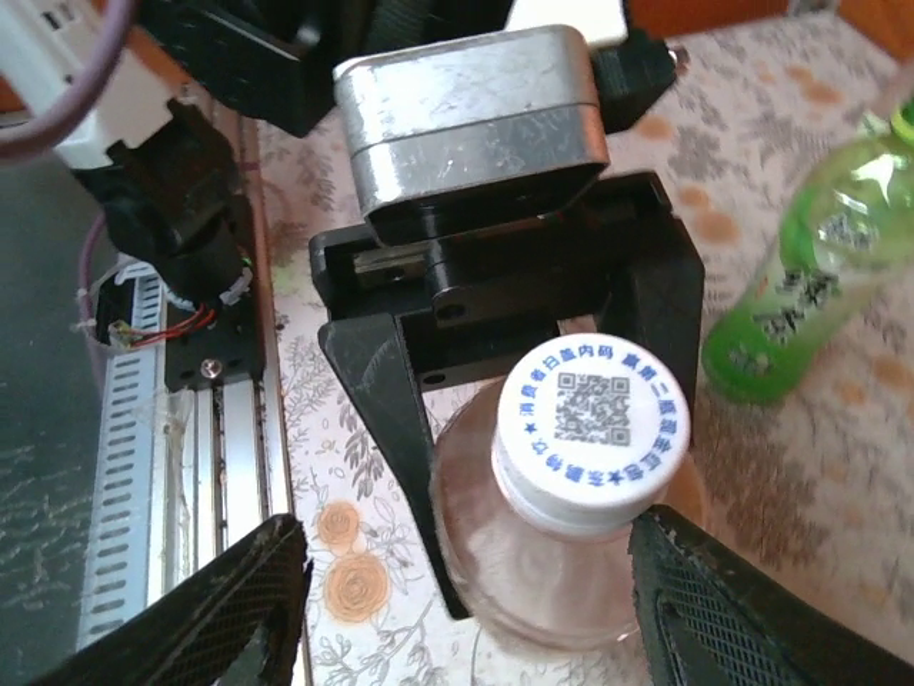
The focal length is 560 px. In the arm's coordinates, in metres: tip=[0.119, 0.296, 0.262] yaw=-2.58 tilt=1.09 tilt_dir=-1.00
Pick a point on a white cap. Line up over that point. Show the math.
White cap: at (591, 432)
Spot straight below the gripper: (472, 576)
Gap right in the picture: about 0.018 m
Gap up in the picture: about 0.008 m
Picture right, in the arm's axes = (cos(yaw), sin(yaw)) = (cos(-2.58), sin(-2.58)) = (-0.846, -0.533)
Picture up, in the arm's axes = (-sin(yaw), cos(yaw)) = (0.533, -0.846)
Move = gap right * picture right + gap up * picture up = 0.018 * (-0.846, -0.533) + 0.008 * (0.533, -0.846) = (-0.011, -0.016) m
New position = tip + move = (0.119, 0.296) + (-0.011, -0.016) = (0.108, 0.280) m
Distance to move = sqrt((-0.011)^2 + (-0.016)^2) = 0.019 m
Lined up to begin with (within 0.02 m)? 0.019 < 0.02, so yes
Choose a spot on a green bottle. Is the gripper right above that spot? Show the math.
Green bottle: at (846, 239)
Spot straight below the gripper: (472, 576)
Gap right in the picture: about 0.179 m
Gap up in the picture: about 0.163 m
Picture right, in the arm's axes = (cos(yaw), sin(yaw)) = (cos(-2.58), sin(-2.58)) = (-0.846, -0.533)
Picture up, in the arm's axes = (-sin(yaw), cos(yaw)) = (0.533, -0.846)
Move = gap right * picture right + gap up * picture up = 0.179 * (-0.846, -0.533) + 0.163 * (0.533, -0.846) = (-0.065, -0.233) m
New position = tip + move = (0.119, 0.296) + (-0.065, -0.233) = (0.054, 0.063) m
Distance to move = sqrt((-0.065)^2 + (-0.233)^2) = 0.242 m
Lined up (within 0.02 m)? 0.242 >= 0.02, so no
